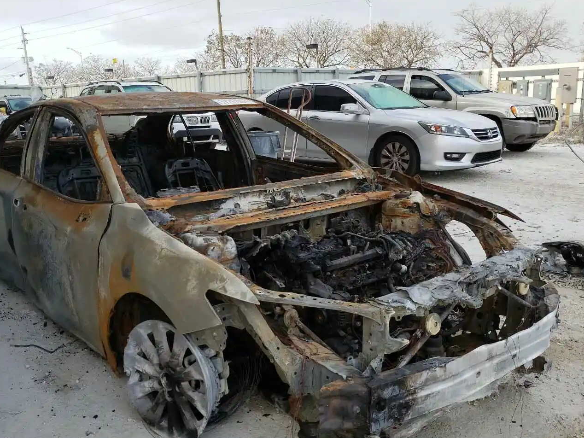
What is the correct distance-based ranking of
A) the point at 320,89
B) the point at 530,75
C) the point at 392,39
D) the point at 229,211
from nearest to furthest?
the point at 229,211
the point at 320,89
the point at 530,75
the point at 392,39

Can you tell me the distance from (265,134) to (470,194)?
10.3ft

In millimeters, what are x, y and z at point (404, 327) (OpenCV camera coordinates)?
(551, 536, 2781)

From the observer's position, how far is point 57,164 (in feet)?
14.6

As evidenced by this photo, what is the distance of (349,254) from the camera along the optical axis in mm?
3168

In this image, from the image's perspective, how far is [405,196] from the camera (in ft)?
11.9

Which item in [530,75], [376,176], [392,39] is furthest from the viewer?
[392,39]

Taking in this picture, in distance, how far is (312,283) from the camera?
2.85 metres

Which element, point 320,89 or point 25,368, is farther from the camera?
point 320,89

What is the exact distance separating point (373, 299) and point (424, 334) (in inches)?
12.1

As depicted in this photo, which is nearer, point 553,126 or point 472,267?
point 472,267

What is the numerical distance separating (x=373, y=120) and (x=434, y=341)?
6.51 meters

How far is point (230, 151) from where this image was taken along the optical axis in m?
4.62

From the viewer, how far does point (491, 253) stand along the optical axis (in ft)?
11.1

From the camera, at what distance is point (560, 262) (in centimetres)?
500

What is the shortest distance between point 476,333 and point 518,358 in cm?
58

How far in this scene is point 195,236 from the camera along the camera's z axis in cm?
263

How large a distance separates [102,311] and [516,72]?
21.0 meters

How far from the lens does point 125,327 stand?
2987 millimetres

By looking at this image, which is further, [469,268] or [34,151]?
[34,151]

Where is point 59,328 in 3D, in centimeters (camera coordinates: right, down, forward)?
(-164, 77, 385)

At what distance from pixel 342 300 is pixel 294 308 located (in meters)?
0.39

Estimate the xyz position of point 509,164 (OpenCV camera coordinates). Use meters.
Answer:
(4.14, -1.03, 10.90)
